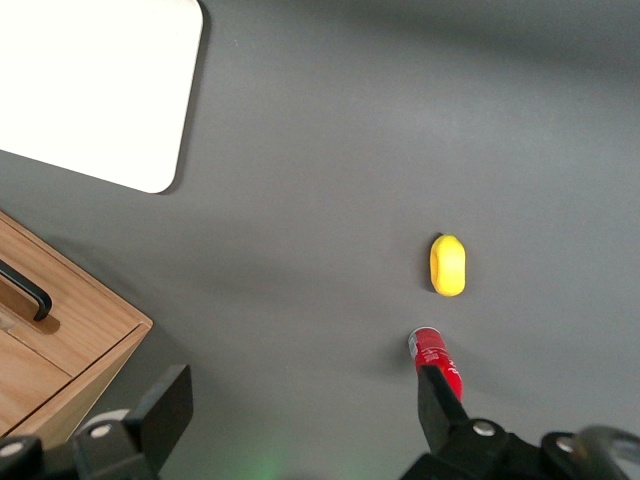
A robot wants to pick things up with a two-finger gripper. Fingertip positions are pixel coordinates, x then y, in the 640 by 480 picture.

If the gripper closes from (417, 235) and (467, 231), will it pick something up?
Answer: No

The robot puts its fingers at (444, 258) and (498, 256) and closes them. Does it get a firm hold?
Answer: No

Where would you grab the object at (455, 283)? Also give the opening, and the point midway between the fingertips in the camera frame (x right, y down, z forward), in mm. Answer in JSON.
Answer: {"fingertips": [[424, 264], [465, 264]], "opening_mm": 58, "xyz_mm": [167, 33, 535]}

